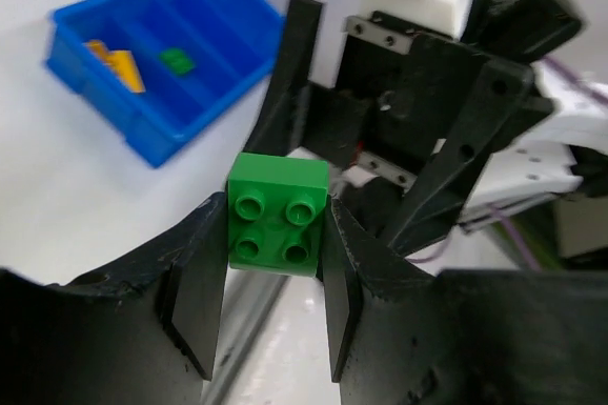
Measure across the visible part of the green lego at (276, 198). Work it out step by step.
True span ~ 4.0 cm
Endpoints: (269, 271), (281, 157)
Apparent span = sqrt((281 - 269)**2 + (271 - 157)**2) = 115 px
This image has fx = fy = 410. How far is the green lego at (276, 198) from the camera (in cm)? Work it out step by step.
Depth = focal length * true span / apparent span = 410 * 4.0 / 115 = 14.3 cm
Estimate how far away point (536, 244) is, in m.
3.07
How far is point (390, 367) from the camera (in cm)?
5.8
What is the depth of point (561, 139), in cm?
39.4
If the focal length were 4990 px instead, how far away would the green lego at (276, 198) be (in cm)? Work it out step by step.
Depth = focal length * true span / apparent span = 4990 * 4.0 / 115 = 173.6 cm
